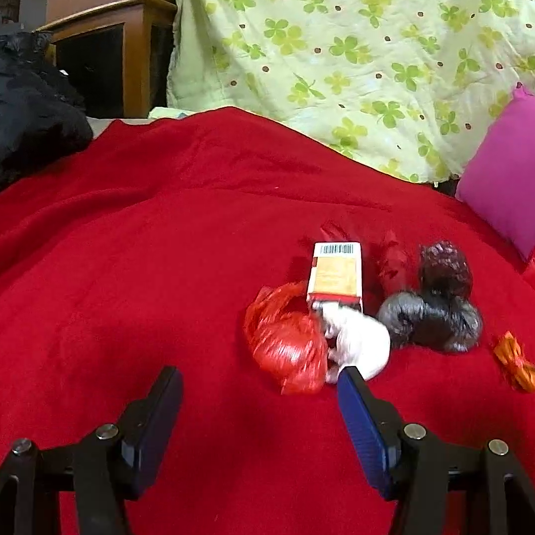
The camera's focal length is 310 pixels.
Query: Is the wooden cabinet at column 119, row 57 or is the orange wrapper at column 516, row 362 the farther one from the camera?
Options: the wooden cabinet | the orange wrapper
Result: the wooden cabinet
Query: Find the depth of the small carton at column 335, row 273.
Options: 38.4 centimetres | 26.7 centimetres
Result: 26.7 centimetres
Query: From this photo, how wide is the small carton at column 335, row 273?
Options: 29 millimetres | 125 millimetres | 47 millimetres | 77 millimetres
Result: 47 millimetres
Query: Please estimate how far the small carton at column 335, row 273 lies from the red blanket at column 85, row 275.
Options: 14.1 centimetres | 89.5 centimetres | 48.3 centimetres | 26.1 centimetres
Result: 26.1 centimetres
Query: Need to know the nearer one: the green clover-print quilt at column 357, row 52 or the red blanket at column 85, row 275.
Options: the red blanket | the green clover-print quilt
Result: the red blanket
